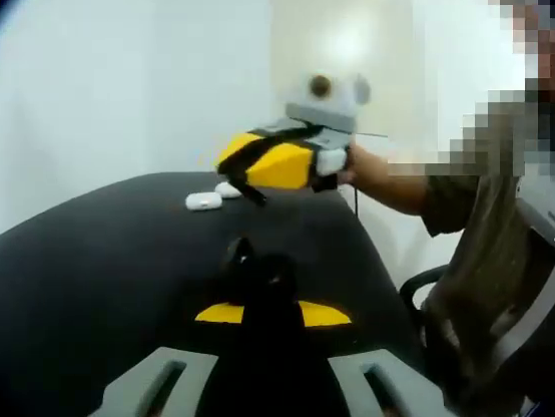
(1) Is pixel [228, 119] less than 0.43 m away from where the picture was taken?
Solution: no
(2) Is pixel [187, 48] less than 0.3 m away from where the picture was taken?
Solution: no
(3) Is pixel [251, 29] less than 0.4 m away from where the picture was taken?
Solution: no
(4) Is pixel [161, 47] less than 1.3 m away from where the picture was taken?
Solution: yes
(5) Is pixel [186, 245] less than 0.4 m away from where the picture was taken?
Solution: yes
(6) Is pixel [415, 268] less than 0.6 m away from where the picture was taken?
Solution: no
